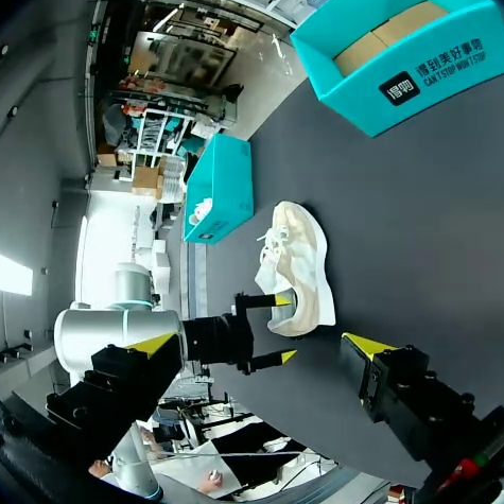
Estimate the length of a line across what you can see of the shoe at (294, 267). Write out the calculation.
Actual size: about 12.8 cm
Edge pixels: (258, 272), (323, 264)
Apparent size = sqrt((323 - 258)^2 + (272 - 264)^2) = 65 px
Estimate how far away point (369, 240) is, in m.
0.34
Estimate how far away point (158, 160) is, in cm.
398.6
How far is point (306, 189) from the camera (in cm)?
49.0
